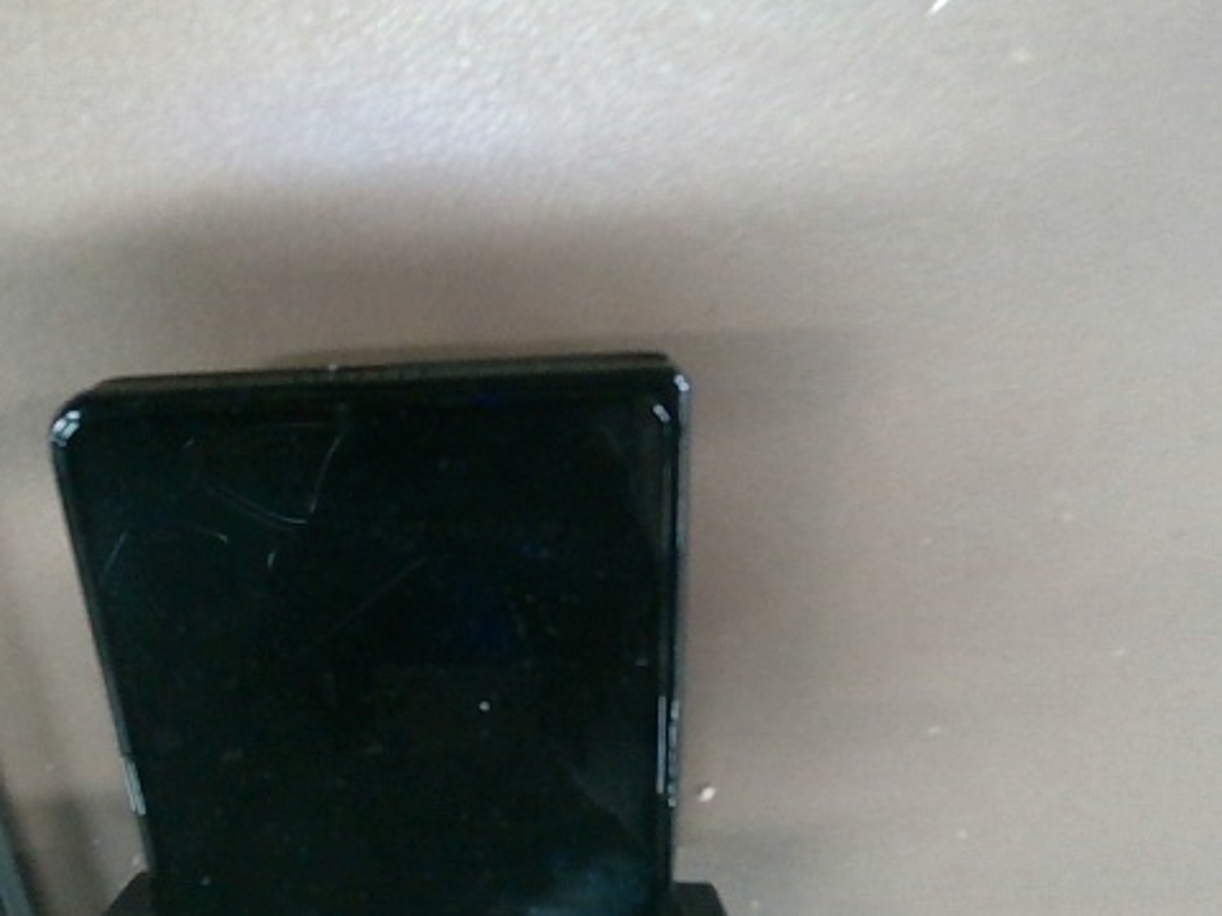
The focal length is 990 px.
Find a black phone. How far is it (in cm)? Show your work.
Pixel: (381, 590)
Edge pixels: (126, 760), (674, 760)
Span in pixels = 674 − 126 = 548 px
Actual span ≈ 7.0 cm
Depth = focal length × actual span / span in pixels = 990 × 7.0 / 548 = 12.6 cm
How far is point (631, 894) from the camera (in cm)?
13.2
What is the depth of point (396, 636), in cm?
11.9
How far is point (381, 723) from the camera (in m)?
0.123
